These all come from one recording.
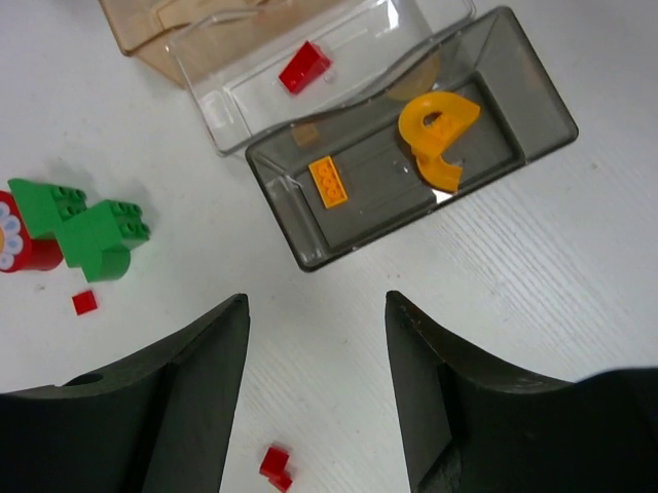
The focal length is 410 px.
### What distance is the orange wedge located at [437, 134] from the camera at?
25.6 cm

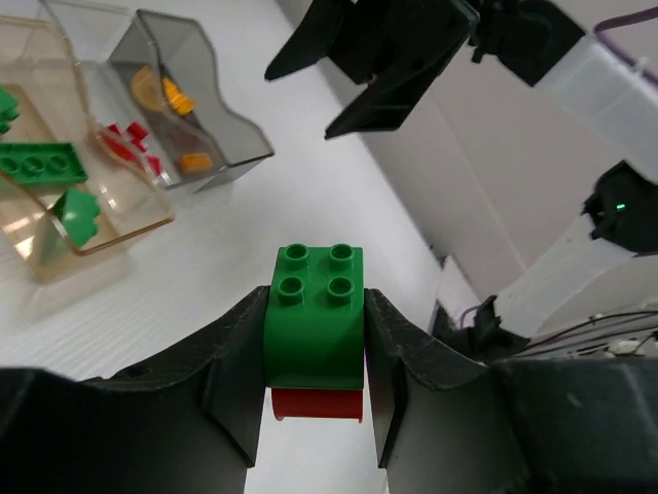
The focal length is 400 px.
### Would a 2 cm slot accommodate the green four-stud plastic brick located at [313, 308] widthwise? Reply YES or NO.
NO

